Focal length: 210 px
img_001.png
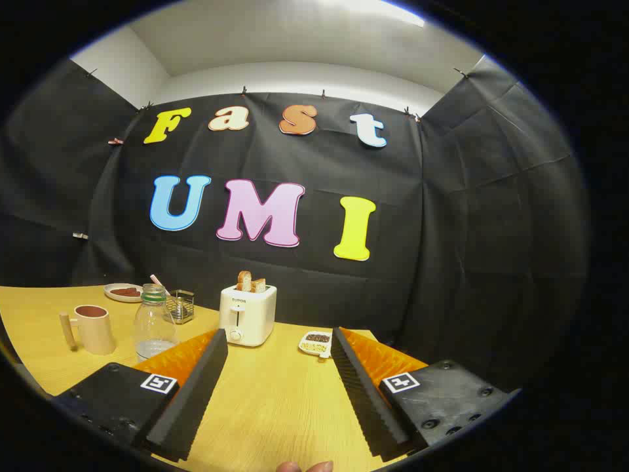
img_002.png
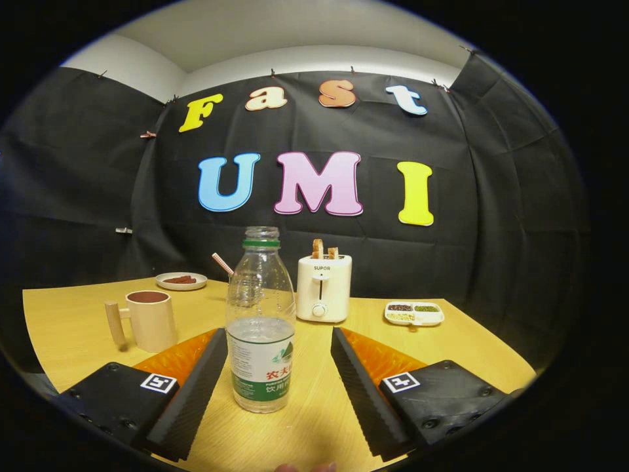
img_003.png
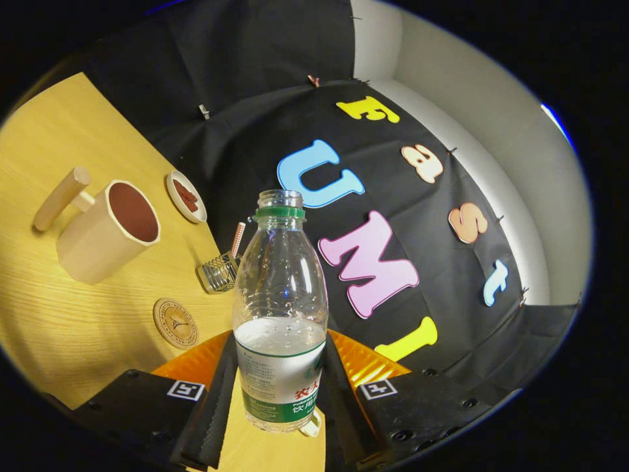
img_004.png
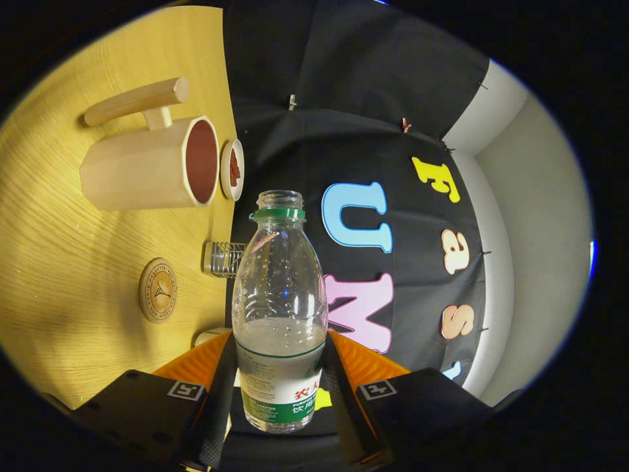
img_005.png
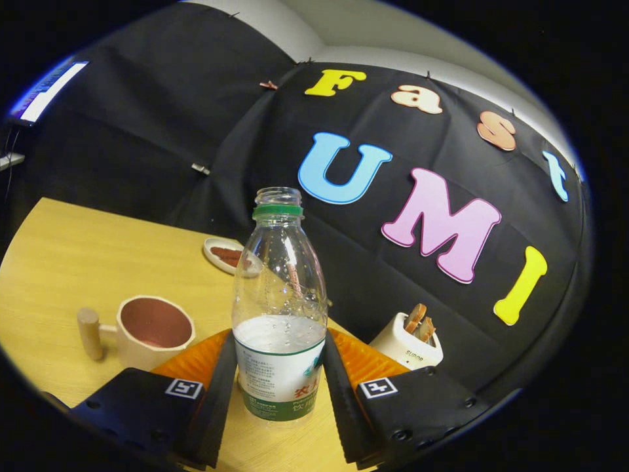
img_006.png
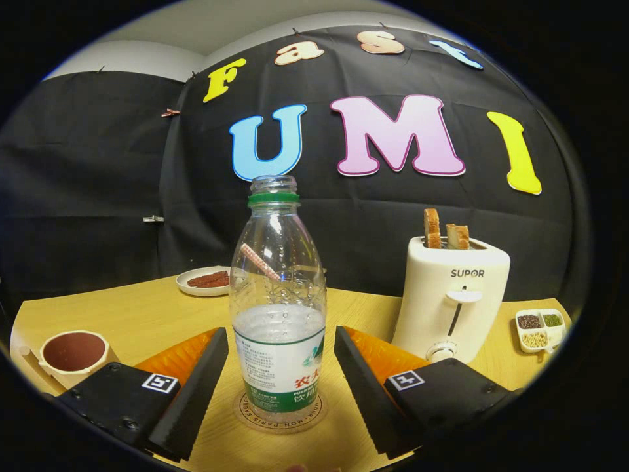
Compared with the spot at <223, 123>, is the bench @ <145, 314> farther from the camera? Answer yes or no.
No.

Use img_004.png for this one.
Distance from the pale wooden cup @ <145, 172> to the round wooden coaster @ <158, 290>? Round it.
Around 17 cm.

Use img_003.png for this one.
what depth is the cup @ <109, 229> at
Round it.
Around 11 cm.

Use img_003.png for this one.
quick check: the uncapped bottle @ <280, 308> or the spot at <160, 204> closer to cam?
The uncapped bottle @ <280, 308>.

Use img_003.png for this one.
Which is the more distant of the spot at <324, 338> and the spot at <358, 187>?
The spot at <358, 187>.

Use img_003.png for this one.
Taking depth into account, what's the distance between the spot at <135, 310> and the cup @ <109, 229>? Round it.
Around 14 cm.

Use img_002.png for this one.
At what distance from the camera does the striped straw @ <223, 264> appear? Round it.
Around 55 cm.

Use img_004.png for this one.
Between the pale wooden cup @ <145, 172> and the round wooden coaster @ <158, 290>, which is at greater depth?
The round wooden coaster.

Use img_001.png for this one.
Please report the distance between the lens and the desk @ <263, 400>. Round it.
Around 25 cm.

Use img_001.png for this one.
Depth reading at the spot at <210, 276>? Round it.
Around 80 cm.

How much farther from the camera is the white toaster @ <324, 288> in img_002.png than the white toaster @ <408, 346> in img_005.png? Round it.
19 cm.

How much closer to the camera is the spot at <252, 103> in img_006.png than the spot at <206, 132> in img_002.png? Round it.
27 cm.

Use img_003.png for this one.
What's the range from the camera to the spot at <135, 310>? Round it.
Around 18 cm.

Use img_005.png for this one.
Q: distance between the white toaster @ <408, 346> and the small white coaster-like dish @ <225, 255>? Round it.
Around 57 cm.

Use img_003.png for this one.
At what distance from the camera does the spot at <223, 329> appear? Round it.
Around 34 cm.

